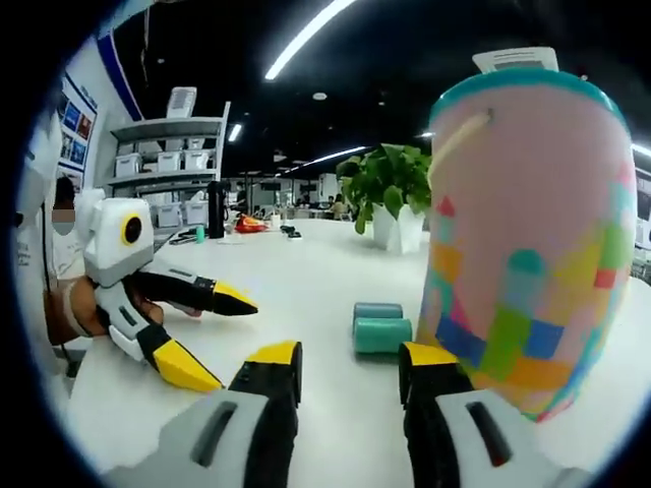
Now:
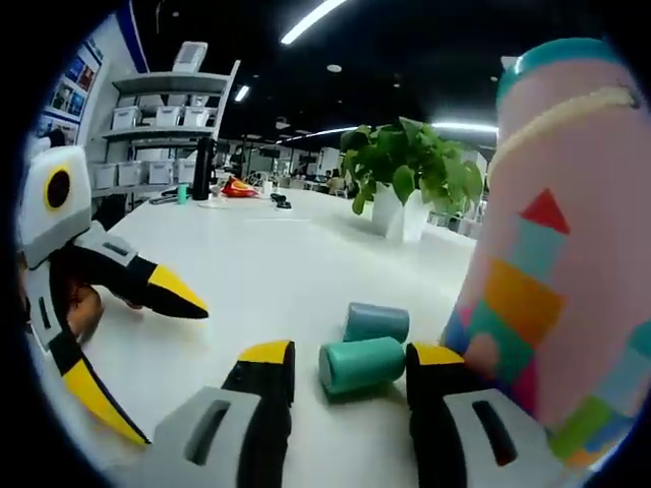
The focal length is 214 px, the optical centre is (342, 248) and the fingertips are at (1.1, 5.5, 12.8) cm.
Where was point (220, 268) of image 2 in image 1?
[252, 286]
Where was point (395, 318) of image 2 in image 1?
[391, 310]
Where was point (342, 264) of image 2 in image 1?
[349, 275]
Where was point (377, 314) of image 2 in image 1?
[377, 309]
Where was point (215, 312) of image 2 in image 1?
[260, 310]
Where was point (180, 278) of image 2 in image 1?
[233, 289]
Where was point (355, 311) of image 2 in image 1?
[359, 308]
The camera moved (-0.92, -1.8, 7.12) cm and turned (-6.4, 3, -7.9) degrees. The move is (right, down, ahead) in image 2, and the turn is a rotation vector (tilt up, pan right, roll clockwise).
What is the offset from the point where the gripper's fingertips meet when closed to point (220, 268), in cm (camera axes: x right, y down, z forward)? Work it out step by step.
In image 1: (252, 286)
Lens distortion: too large to triangulate
Estimated depth: about 21.7 cm
Right of the camera: about -14.1 cm
Down from the camera: about 2.4 cm
From the fingertips = (right, down, depth) - fingertips = (-14.1, 2.4, 21.7) - (1.1, 5.5, 12.8) = (-15.2, -3.1, 8.9) cm
Between the fingers? no
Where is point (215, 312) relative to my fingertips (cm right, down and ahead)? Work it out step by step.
In image 1: (260, 310)
Lens distortion: too large to triangulate
Estimated depth: about 14.7 cm
Right of the camera: about -10.5 cm
Down from the camera: about 5.3 cm
From the fingertips = (right, down, depth) - fingertips = (-10.5, 5.3, 14.7) - (1.1, 5.5, 12.8) = (-11.6, -0.2, 1.9) cm
Between the fingers? no
